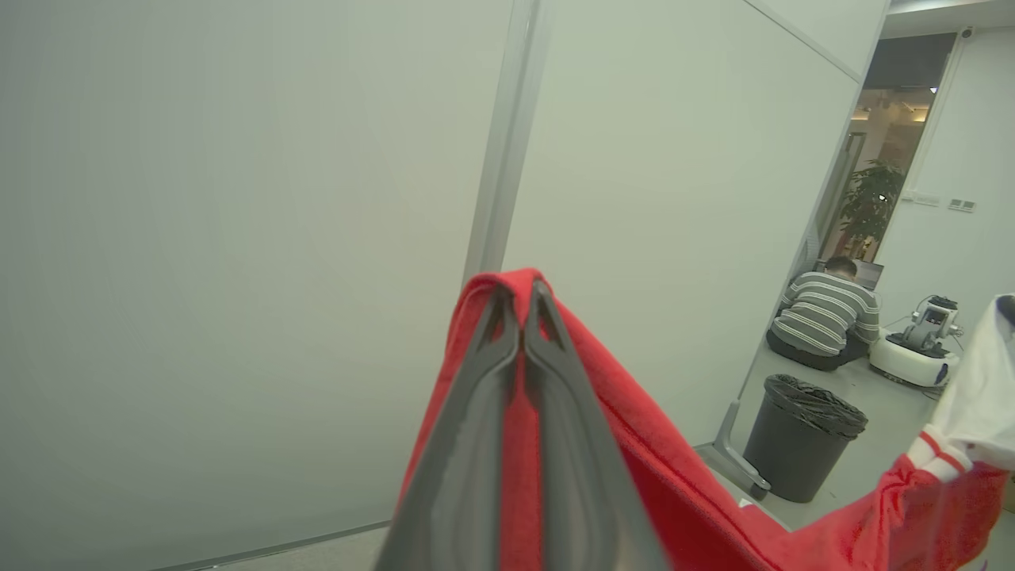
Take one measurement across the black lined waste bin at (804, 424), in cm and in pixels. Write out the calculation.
Real span: about 38.0 cm
Edge pixels: (774, 494), (822, 387)
Span in pixels = sqrt((822 - 774)^2 + (494 - 387)^2) = 117 px
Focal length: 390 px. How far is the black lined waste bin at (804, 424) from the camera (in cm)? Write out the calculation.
Depth = focal length * real span / span in pixels = 390 * 38.0 / 117 = 126.7 cm
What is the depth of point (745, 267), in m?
1.083
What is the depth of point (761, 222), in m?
1.056
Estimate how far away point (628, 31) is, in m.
0.683
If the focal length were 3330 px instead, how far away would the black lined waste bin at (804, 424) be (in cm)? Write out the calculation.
Depth = focal length * real span / span in pixels = 3330 * 38.0 / 117 = 1081.5 cm
